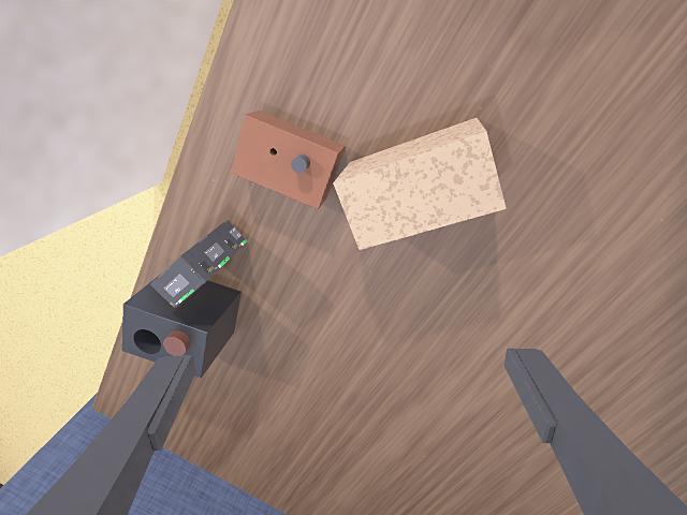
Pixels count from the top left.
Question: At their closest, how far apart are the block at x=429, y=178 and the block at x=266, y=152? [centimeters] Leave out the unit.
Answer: 0.9

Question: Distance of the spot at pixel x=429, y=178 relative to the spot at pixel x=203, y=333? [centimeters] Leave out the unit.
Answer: 24.7

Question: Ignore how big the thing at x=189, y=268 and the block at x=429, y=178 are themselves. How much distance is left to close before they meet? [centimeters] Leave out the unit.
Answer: 12.9

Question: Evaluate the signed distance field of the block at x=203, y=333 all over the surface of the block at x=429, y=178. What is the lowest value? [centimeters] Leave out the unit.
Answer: 16.7

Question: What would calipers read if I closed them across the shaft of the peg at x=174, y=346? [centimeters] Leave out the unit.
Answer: 2.2

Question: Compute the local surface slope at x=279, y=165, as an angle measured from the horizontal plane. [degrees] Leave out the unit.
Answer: 0

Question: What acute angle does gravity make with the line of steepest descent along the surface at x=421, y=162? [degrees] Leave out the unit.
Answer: 90

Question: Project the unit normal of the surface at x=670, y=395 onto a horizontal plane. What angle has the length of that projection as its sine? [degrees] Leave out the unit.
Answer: 0

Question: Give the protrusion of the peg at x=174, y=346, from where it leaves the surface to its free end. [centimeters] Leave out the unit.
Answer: 1.0

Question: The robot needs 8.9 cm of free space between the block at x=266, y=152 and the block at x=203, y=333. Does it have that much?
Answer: yes

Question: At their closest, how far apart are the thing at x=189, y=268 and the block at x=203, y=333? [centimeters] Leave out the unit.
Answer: 2.4

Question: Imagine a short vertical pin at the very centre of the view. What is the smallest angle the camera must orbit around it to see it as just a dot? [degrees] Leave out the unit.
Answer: 27

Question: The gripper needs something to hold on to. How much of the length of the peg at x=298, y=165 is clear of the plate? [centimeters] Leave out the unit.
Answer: 1.1

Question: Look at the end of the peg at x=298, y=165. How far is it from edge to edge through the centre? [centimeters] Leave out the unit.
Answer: 1.3

